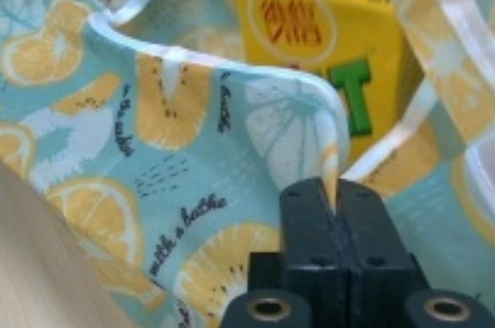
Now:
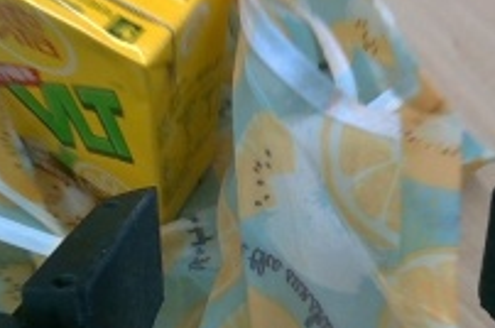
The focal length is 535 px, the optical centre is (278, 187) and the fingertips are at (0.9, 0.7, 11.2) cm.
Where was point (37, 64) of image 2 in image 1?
[299, 57]
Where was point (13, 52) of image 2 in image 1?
[280, 54]
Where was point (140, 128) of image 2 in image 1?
[385, 88]
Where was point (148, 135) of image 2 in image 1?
[391, 94]
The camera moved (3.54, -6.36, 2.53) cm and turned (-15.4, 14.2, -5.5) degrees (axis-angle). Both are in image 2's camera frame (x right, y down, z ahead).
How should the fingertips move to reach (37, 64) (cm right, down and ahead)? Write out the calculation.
Same point in image 1: (299, 57)
Lens distortion: small
Corrected for the turn = (299, 57) rotated by (15.4, -14.2, 5.5) degrees = (181, -119)
Disparity in y = -119 - 64 = -183 px
Pixels from centre = -119 - 187 = -306 px
Depth = (focal length × move down - pixels from centre × move ahead) / disparity = (535 × (-6.36) - (-306) × 2.53) / (-183) = (-3402.6 - (-774.18)) / (-183) = -2628.42 / (-183) = 14.4 cm
Right of the camera = (x - centre x) × depth / focal length = (37 - 278) × 14.4 / 535 = -6.5 cm
Down from the camera = (y - centre y) × depth / focal length = (64 - 187) × 14.4 / 535 = -3.3 cm
Offset = (right, down, depth) - fingertips = (-6.5, -3.3, 14.4) - (0.9, 0.7, 11.2) = (-7.4, -4.0, 3.2) cm
Between the fingers? no
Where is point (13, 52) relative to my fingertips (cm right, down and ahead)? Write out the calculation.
Same point in image 1: (280, 54)
Lens distortion: small
Corrected for the turn = (280, 54) rotated by (15.4, -14.2, 5.5) degrees = (159, -127)
Disparity in y = -127 - 52 = -179 px
Pixels from centre = -127 - 187 = -314 px
Depth = (focal length × move down - pixels from centre × move ahead) / disparity = (535 × (-6.36) - (-314) × 2.53) / (-179) = (-3402.6 - (-794.42)) / (-179) = -2608.18 / (-179) = 14.6 cm
Right of the camera = (x - centre x) × depth / focal length = (13 - 278) × 14.6 / 535 = -7.2 cm
Down from the camera = (y - centre y) × depth / focal length = (52 - 187) × 14.6 / 535 = -3.7 cm
Offset = (right, down, depth) - fingertips = (-7.2, -3.7, 14.6) - (0.9, 0.7, 11.2) = (-8.1, -4.4, 3.4) cm
Between the fingers? no
